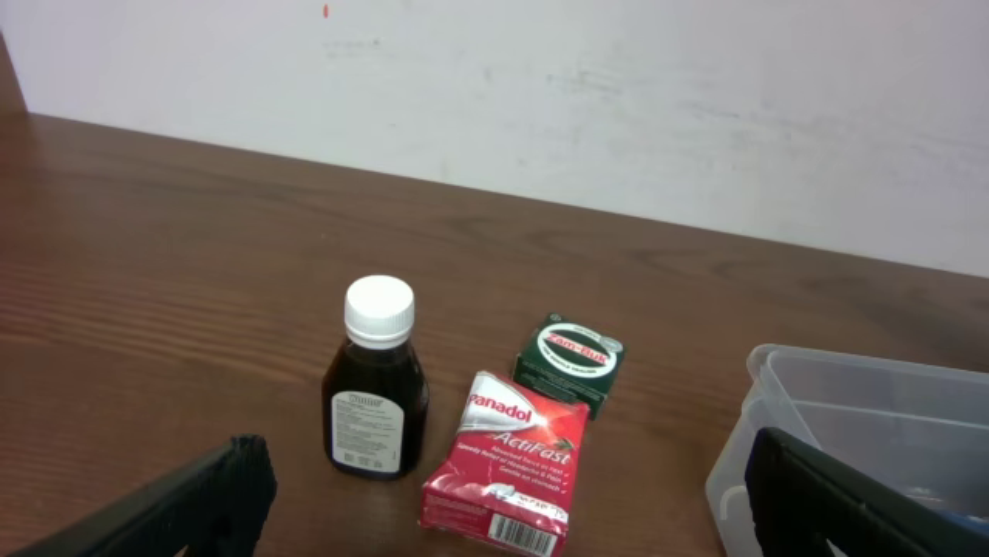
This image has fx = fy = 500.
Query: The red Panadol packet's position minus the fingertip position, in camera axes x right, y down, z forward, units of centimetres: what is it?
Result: [0.2, 6.5, 14.1]
